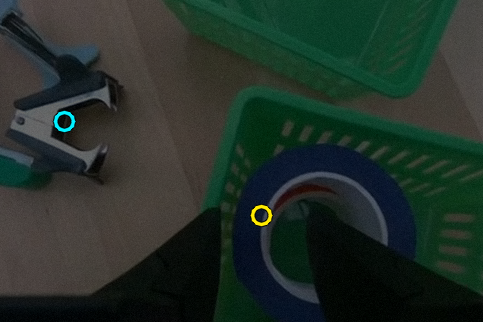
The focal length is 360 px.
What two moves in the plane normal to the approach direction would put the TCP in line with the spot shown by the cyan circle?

Left: 8.9 cm, then up: 1.7 cm.

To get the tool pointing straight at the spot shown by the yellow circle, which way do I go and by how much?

Left: 0.2 cm, then up: 0.4 cm.

